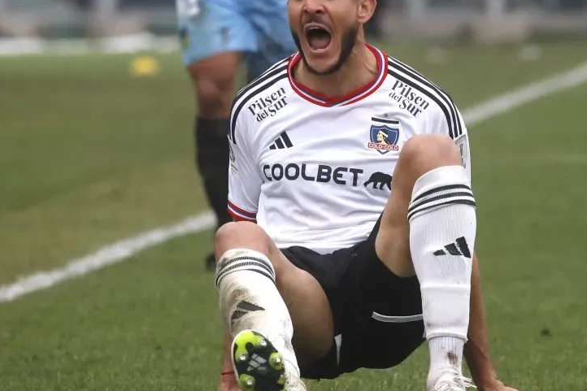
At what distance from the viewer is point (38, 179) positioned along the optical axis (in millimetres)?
23111

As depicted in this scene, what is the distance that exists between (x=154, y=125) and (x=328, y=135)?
2047 cm

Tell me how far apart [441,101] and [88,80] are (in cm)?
3116

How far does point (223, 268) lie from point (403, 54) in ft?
127

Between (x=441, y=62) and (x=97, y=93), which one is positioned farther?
(x=441, y=62)

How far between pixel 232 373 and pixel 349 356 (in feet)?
1.04

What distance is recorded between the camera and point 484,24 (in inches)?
2504

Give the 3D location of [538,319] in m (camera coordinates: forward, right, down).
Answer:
(13.69, 0.92, 0.47)

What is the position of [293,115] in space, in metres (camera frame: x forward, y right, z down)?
(9.85, 0.00, -0.22)

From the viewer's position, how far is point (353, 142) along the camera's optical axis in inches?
386

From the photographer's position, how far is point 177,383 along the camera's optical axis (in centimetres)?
1108

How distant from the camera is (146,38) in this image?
65802 millimetres

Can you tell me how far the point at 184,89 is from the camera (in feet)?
124

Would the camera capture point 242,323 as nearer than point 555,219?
Yes

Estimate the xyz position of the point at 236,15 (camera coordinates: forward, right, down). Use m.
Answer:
(15.96, -0.25, -0.79)

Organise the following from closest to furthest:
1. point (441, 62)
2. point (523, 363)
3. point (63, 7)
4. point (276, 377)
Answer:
point (276, 377) < point (523, 363) < point (441, 62) < point (63, 7)

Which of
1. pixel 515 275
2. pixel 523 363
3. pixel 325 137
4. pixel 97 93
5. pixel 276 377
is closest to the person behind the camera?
pixel 276 377

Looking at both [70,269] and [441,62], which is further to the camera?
[441,62]

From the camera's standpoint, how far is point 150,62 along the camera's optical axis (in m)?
45.6

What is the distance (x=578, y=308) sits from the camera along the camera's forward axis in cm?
1413

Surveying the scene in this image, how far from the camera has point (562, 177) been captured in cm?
2283

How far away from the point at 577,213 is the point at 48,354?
778 centimetres

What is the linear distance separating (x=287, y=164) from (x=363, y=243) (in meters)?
0.41
